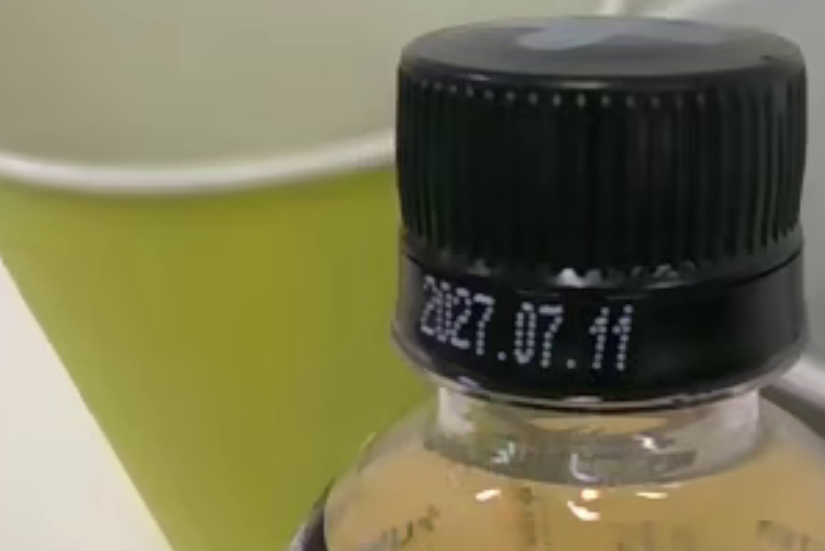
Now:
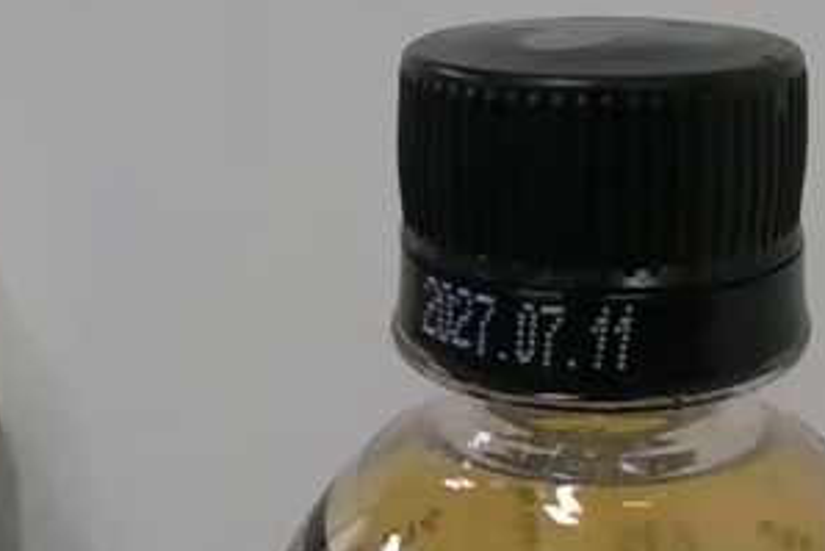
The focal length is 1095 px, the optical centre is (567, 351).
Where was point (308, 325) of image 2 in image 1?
out of view
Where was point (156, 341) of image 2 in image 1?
out of view
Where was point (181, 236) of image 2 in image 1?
out of view
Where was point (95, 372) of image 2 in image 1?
out of view
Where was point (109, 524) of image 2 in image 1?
out of view
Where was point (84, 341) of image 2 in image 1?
out of view
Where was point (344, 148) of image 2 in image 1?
out of view
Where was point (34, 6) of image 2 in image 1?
out of view
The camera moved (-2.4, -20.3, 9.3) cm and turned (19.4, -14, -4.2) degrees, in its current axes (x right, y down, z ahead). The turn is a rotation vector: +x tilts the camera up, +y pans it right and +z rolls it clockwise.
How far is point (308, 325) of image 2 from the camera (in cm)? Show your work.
In image 1: out of view, so can't triangulate
Depth by eye ≈ 40.5 cm
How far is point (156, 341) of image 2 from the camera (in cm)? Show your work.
In image 1: out of view, so can't triangulate
Depth by eye ≈ 48.1 cm
